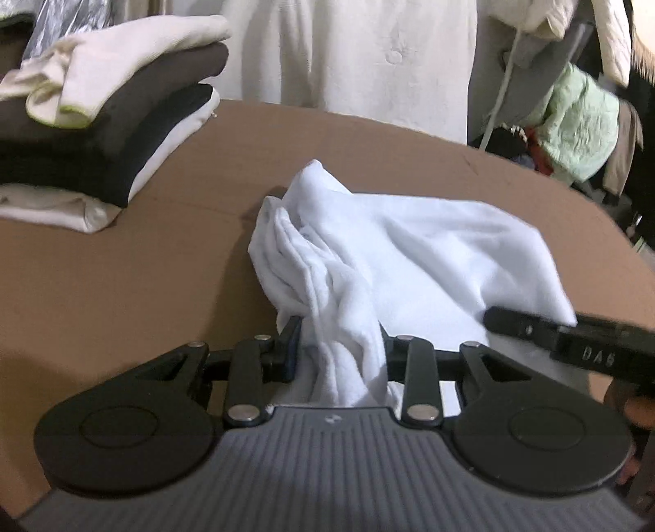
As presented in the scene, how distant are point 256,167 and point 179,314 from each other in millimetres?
236

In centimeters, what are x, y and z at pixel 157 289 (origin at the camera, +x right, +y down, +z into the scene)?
(-13.0, 1.8, 20.1)

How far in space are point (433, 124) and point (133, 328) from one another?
744 mm

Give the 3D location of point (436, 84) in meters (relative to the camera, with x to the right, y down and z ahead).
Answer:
(0.252, -0.441, 0.623)

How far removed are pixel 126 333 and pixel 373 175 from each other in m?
0.359

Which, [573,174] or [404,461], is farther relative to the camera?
[573,174]

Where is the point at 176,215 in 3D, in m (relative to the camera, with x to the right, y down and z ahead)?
(-0.151, -0.049, 0.267)

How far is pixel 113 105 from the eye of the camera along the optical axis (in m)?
0.180

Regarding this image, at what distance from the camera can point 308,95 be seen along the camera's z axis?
2.015 feet

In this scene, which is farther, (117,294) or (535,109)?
(535,109)

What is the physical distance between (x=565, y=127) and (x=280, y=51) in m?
0.983

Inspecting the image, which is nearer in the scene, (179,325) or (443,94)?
(179,325)

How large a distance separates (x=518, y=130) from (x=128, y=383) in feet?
3.739

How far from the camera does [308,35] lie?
0.544 meters

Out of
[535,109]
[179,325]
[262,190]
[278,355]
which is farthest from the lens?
[535,109]

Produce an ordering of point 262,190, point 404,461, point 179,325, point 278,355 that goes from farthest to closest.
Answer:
point 262,190 → point 179,325 → point 278,355 → point 404,461

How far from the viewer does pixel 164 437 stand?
51 mm

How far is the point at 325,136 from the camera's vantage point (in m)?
0.490

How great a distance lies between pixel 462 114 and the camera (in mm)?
661

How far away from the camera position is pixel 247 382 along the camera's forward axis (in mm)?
77

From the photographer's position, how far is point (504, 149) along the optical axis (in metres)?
0.859

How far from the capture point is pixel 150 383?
0.067 m

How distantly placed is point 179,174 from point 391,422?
358 mm
